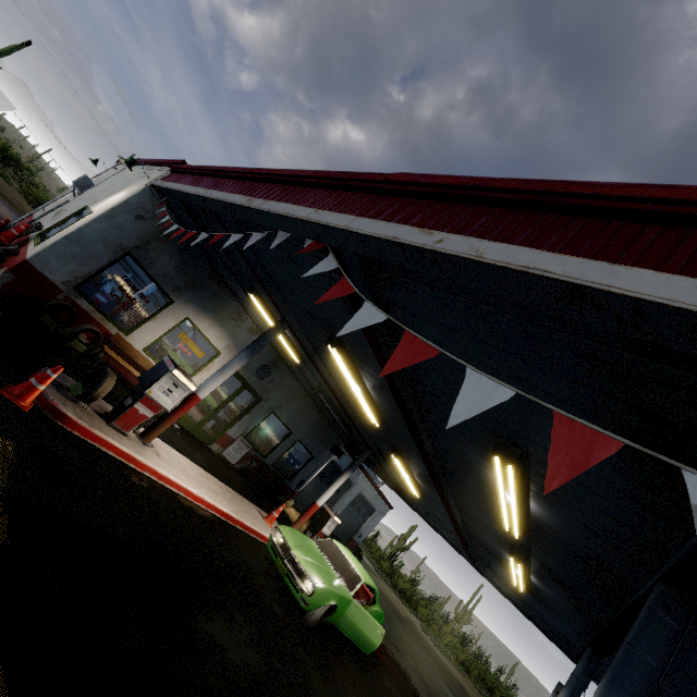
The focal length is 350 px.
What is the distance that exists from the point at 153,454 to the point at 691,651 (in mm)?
8871

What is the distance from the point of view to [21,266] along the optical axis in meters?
7.81

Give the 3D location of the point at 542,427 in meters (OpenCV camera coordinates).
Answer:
(1.91, 0.77, 3.42)

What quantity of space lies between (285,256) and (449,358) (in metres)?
3.24

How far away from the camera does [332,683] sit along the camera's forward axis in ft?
21.6

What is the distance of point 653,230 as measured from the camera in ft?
5.96

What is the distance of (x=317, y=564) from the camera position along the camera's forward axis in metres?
8.05

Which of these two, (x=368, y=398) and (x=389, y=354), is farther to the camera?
(x=368, y=398)

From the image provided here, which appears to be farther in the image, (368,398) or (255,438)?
(255,438)

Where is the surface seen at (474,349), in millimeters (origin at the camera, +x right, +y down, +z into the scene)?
(1223, 5, 3389)

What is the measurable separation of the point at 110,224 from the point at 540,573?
12.5 m

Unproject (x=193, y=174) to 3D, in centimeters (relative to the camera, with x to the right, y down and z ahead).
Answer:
(-336, -376, 754)

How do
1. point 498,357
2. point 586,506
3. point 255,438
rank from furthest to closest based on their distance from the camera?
point 255,438, point 586,506, point 498,357

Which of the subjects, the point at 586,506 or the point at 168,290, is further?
the point at 168,290

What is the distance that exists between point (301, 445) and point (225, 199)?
1253 centimetres

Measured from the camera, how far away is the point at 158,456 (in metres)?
7.27

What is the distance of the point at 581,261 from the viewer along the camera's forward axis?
1819 mm

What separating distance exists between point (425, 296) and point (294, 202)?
76.9 inches

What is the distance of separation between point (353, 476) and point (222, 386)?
11730mm

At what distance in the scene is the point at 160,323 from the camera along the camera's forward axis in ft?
33.0

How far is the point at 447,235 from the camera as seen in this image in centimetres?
243

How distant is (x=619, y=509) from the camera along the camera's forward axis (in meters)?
3.39

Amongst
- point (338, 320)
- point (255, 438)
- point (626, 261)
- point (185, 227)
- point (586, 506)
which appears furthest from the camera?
point (255, 438)
